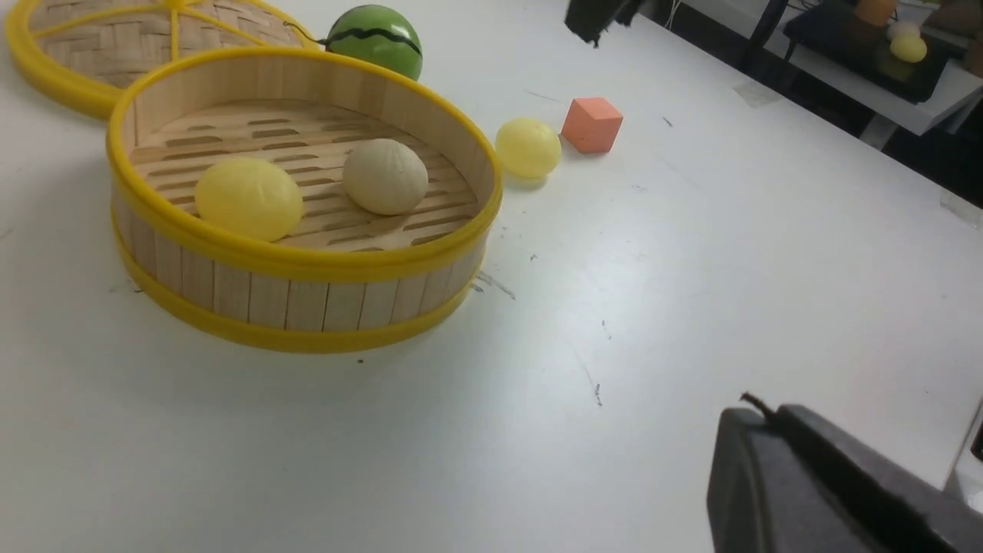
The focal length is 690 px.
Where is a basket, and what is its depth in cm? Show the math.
Location: (342, 289)
Opposite edges: (112, 199), (501, 199)
Size in the image = 501 − 112 = 389 px
Actual size ≈ 20.3 cm
Distance = focal length × actual size ÷ size in the image = 690 × 20.3 ÷ 389 = 36.0 cm
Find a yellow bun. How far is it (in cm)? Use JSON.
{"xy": [247, 193], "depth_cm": 36.0}
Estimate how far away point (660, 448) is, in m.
0.383
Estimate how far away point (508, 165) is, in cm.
54.2
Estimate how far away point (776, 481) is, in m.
0.093
